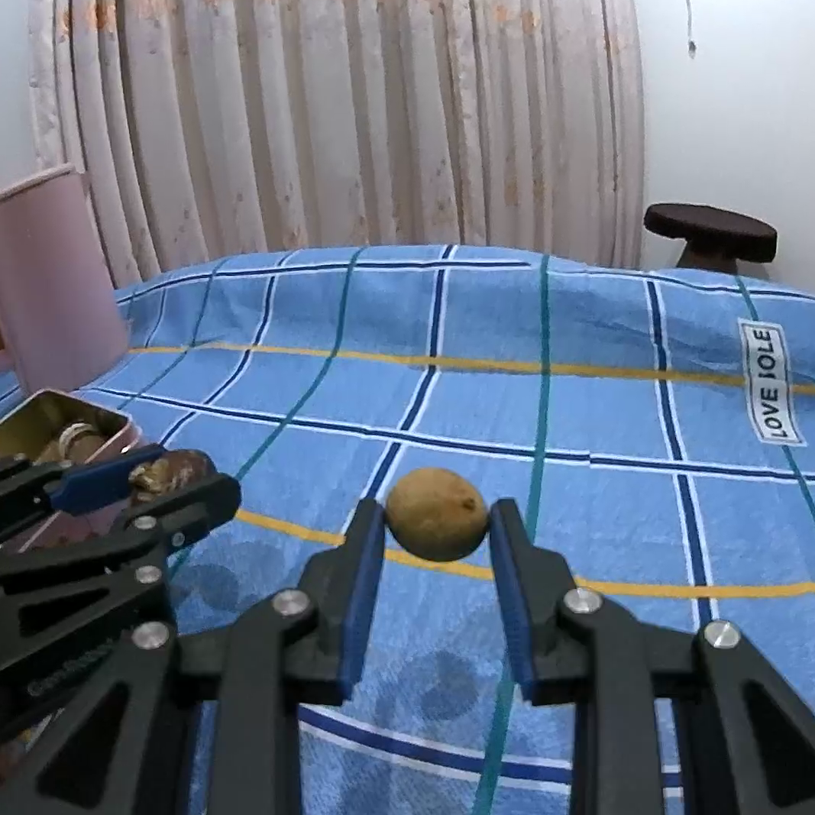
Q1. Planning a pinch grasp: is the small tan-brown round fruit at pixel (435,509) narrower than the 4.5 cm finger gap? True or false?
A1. true

